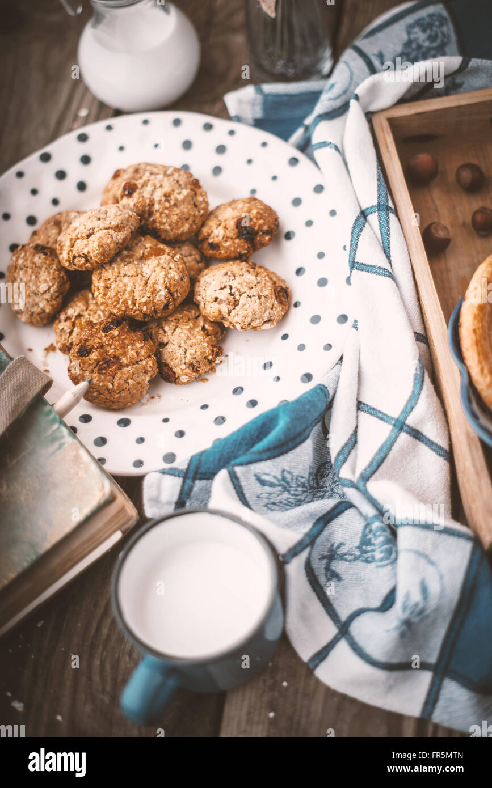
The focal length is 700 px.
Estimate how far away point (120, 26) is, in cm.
51.1
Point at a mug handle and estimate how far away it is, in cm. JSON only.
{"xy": [148, 691], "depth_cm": 32.3}
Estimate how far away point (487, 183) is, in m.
0.47
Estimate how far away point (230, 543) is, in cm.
36.5
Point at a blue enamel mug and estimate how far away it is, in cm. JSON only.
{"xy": [196, 606], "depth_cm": 35.6}
